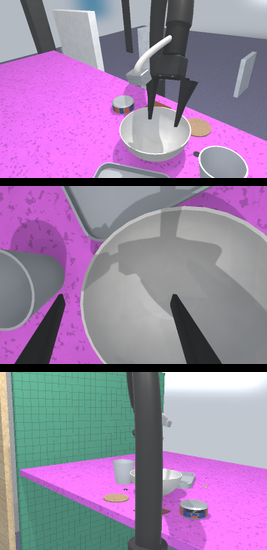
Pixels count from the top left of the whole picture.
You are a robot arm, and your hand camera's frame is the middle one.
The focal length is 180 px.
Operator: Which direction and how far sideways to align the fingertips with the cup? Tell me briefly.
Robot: The TCP must translate sideways to align with the cup, by 15 cm left.
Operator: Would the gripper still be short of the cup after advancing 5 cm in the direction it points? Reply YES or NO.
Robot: YES
